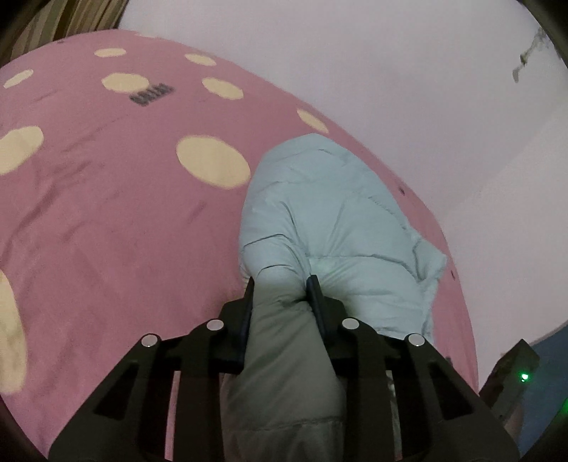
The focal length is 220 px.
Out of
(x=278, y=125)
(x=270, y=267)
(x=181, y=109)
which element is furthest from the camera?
(x=278, y=125)

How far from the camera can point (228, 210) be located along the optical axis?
23.4cm

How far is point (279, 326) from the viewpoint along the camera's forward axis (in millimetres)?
77

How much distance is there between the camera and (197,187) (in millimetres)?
229

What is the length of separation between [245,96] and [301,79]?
29.9 centimetres

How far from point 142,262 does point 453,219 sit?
3.652 ft

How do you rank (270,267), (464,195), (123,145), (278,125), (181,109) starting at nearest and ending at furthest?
(270,267)
(123,145)
(181,109)
(278,125)
(464,195)

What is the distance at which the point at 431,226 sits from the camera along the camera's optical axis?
69.3 centimetres

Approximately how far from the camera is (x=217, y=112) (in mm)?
344

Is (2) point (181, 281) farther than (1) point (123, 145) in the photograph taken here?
No

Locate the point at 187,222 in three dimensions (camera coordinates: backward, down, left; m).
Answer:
(-0.197, -0.008, 0.089)

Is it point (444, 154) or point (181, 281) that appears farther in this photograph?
point (444, 154)

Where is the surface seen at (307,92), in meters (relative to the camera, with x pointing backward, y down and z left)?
(-0.645, -0.477, -0.095)

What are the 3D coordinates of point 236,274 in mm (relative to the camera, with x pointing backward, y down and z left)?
(-196, 40, 40)

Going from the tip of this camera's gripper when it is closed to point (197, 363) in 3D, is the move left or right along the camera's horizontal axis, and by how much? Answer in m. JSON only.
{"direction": "left", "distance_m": 0.025}

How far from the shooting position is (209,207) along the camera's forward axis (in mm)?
222

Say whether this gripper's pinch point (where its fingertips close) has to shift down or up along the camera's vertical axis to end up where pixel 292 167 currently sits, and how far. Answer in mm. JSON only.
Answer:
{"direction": "up", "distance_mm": 82}

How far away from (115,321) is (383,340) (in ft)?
0.536

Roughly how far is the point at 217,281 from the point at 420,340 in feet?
0.525

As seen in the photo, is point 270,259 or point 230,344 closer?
point 230,344

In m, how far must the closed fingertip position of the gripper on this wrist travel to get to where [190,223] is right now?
0.117

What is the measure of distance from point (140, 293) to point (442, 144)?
3.099ft

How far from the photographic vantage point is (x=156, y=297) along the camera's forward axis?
144 mm

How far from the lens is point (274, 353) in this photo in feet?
0.221

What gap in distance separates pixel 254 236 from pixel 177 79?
1.473 ft

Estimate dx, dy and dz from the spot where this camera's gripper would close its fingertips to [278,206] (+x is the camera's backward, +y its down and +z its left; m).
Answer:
(-0.003, -0.050, 0.001)

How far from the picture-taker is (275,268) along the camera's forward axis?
10.2cm
